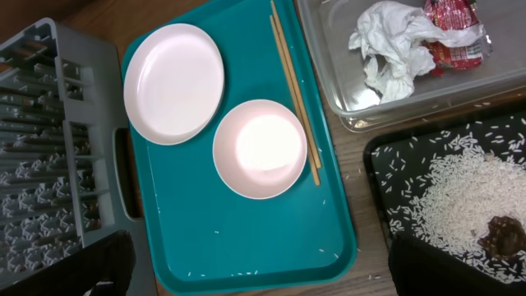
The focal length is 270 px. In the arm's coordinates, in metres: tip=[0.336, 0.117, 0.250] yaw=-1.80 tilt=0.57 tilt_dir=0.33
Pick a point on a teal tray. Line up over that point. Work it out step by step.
Teal tray: at (282, 245)
Going straight down, the gripper lands at: (327, 183)
Gap right in the picture ~ -0.060 m
Gap up in the picture ~ -0.084 m
Picture right, in the arm's axes = (cos(yaw), sin(yaw)) = (cos(-1.80), sin(-1.80)) = (-0.227, -0.974)
Picture up, in the arm's axes = (-sin(yaw), cos(yaw)) = (0.974, -0.227)
Move = gap right * picture right + gap up * picture up = -0.060 * (-0.227, -0.974) + (-0.084) * (0.974, -0.227) = (-0.068, 0.078) m
Target = tip + move = (0.336, 0.117) + (-0.068, 0.078) = (0.268, 0.195) m
Distance to move = sqrt((-0.068)**2 + 0.078**2) = 0.103 m
Lined up already (within 0.02 m)? 0.103 >= 0.02, so no
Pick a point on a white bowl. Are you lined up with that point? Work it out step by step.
White bowl: at (260, 139)
Going straight down, the gripper lands at: (327, 183)
Gap right in the picture ~ -0.089 m
Gap up in the picture ~ 0.057 m
Picture right, in the arm's axes = (cos(yaw), sin(yaw)) = (cos(-1.80), sin(-1.80)) = (-0.227, -0.974)
Picture up, in the arm's axes = (-sin(yaw), cos(yaw)) = (0.974, -0.227)
Move = gap right * picture right + gap up * picture up = -0.089 * (-0.227, -0.974) + 0.057 * (0.974, -0.227) = (0.076, 0.074) m
Target = tip + move = (0.336, 0.117) + (0.076, 0.074) = (0.412, 0.191) m
Distance to move = sqrt(0.076**2 + 0.074**2) = 0.106 m
Lined up (within 0.02 m)? 0.106 >= 0.02, so no
